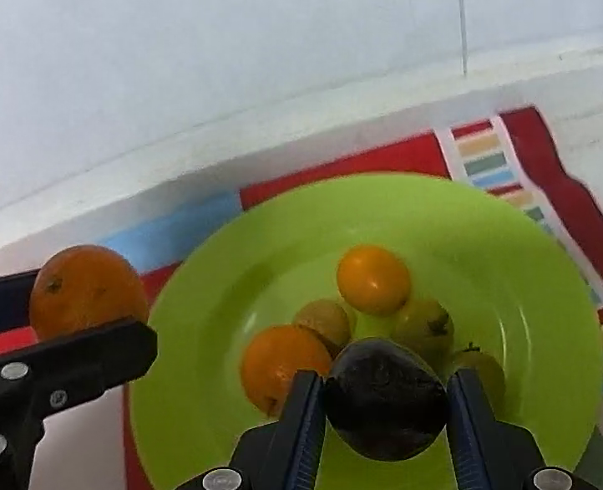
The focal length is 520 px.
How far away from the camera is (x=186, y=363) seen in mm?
246

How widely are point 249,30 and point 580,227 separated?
215 mm

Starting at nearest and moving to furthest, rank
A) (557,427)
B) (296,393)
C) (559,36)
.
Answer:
1. (296,393)
2. (557,427)
3. (559,36)

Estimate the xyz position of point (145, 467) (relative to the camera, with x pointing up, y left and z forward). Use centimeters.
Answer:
(-9.6, 7.1, 20.4)

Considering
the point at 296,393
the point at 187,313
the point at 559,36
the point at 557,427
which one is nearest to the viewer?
the point at 296,393

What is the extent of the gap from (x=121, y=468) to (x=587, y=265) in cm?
26.0

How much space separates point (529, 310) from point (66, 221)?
280 millimetres

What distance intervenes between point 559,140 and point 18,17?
1.129 ft

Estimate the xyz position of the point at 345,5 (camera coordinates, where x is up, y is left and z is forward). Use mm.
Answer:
(135, -21, 268)

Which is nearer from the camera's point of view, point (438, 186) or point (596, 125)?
point (438, 186)

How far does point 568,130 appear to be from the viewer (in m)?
0.313

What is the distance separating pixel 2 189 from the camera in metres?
0.305

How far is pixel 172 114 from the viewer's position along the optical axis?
29.7 cm

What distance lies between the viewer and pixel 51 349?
119mm

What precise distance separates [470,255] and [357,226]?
65mm

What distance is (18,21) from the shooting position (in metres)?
0.236

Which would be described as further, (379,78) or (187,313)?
(379,78)

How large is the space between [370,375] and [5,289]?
12.3 cm

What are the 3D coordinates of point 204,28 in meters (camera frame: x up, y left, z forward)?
(0.118, 0.057, 0.264)

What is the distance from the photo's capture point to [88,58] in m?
0.262

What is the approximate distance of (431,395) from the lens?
0.111m

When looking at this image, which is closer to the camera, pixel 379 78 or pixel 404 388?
pixel 404 388

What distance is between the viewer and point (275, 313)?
26.4 cm
